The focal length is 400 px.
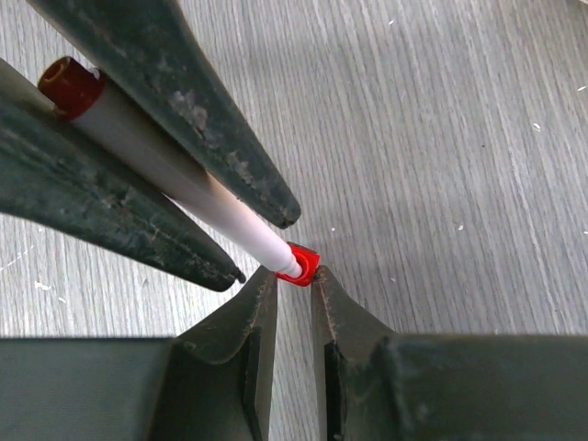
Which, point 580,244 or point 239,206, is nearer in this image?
point 239,206

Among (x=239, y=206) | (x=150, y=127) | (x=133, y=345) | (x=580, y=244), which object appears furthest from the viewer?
(x=580, y=244)

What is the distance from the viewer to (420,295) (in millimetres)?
163

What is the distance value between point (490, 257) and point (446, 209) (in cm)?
2.7

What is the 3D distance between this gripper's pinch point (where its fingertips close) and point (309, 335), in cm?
3.4

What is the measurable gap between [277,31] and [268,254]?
0.406 ft

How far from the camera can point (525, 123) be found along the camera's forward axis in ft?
0.55

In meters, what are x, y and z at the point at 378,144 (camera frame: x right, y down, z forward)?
(0.037, -0.033, 0.172)

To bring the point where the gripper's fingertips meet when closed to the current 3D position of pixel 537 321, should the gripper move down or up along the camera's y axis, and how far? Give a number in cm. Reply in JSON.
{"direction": "down", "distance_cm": 2.1}

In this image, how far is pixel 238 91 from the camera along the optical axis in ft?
0.60

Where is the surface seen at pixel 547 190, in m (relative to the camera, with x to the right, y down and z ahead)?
(0.105, -0.012, 0.162)

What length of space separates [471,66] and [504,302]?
0.10 m

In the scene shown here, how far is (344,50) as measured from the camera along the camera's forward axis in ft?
0.59

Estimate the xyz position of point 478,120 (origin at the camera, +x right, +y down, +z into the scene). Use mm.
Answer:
(79, -43, 168)

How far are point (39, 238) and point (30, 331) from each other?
42mm

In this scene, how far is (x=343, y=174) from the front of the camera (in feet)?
0.56

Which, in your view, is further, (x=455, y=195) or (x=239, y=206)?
(x=455, y=195)

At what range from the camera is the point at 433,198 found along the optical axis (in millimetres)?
167

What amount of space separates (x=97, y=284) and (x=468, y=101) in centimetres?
18.2

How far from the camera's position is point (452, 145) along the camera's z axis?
6.63 inches

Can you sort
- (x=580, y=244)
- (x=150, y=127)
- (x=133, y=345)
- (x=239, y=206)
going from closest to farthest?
(x=133, y=345) → (x=150, y=127) → (x=239, y=206) → (x=580, y=244)

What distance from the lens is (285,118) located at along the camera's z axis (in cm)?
17.8

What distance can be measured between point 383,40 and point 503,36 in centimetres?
5.1

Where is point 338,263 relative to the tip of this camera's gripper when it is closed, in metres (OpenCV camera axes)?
(0.020, -0.002, 0.019)

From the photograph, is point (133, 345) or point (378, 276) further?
point (378, 276)

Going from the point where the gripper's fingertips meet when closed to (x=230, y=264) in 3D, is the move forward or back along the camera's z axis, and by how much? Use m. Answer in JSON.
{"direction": "back", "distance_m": 0.075}

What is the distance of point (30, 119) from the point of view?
4.2 centimetres
